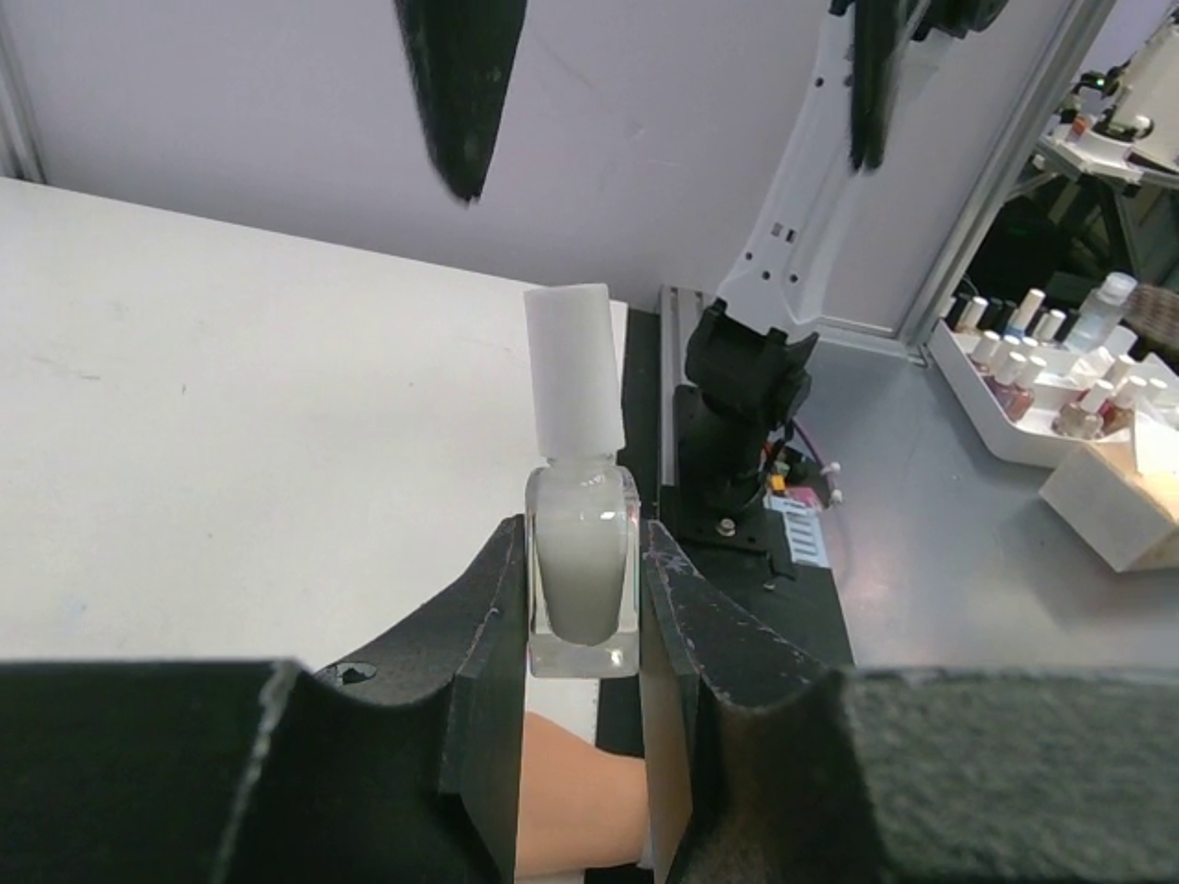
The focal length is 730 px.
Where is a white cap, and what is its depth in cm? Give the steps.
Position in the image: (571, 336)
Edges: (567, 288), (582, 455)
Size in the image = √((582 − 567)² + (455 − 288)²) = 168 px
Physical size ≈ 2.9 cm
Distance from the camera = focal length × physical size / size in the image = 730 × 2.9 / 168 = 12.6 cm
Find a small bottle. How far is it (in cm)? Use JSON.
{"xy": [1078, 422], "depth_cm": 71.8}
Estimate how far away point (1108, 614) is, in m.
0.56
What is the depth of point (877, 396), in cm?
74.3
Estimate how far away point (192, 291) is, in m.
0.66
